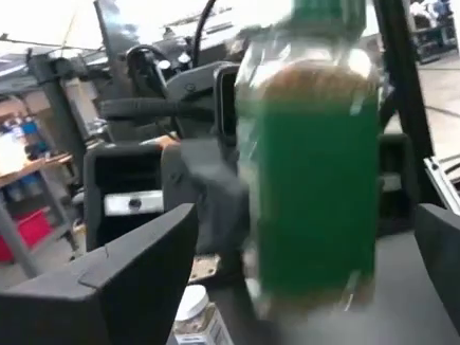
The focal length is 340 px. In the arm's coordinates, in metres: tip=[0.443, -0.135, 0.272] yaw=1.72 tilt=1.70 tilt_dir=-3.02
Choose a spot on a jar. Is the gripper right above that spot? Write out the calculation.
Jar: at (308, 155)
Where the gripper would land: (308, 217)
Gap right in the image ≈ 0.006 m
Gap up in the image ≈ 0.004 m
Image right, in the arm's axes = (cos(yaw), sin(yaw)) = (cos(1.72), sin(1.72)) = (-0.149, 0.989)
Image up, in the arm's axes = (-sin(yaw), cos(yaw)) = (-0.989, -0.149)
Move = gap right × image right + gap up × image up = 0.006 × (-0.149, 0.989) + 0.004 × (-0.989, -0.149) = (-0.005, 0.005) m
Target = tip + move = (0.443, -0.135) + (-0.005, 0.005) = (0.438, -0.130) m
Distance to move = √((-0.005)² + 0.005²) = 0.007 m
Lined up (within 0.02 m)? 0.007 < 0.02, so yes
